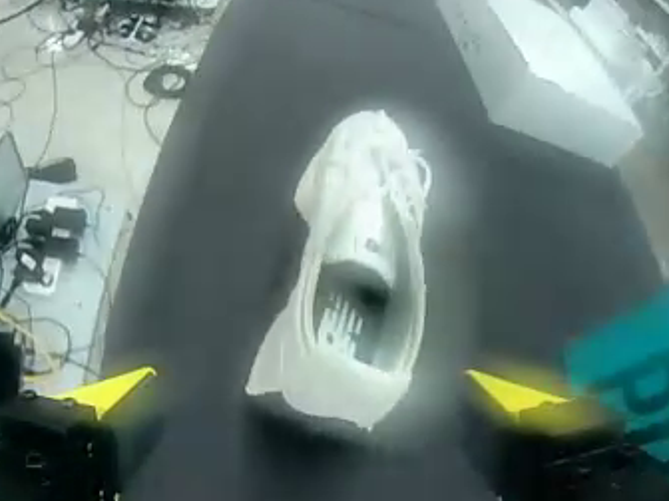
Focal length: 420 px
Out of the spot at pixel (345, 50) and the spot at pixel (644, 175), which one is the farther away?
the spot at pixel (644, 175)
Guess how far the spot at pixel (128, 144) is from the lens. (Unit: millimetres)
1233 mm
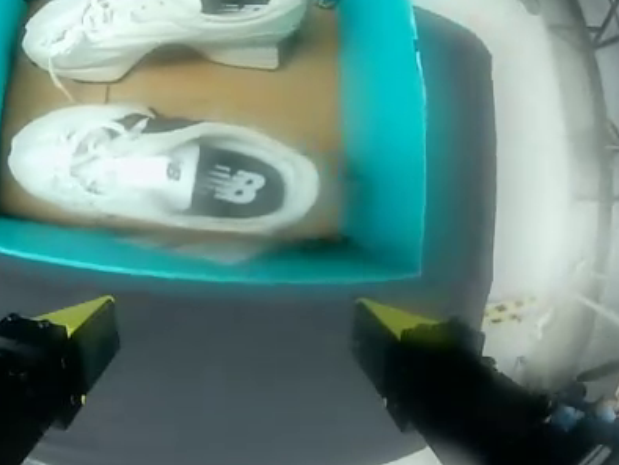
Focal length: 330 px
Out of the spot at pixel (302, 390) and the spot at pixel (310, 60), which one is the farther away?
the spot at pixel (302, 390)
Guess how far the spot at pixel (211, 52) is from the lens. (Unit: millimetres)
279 mm
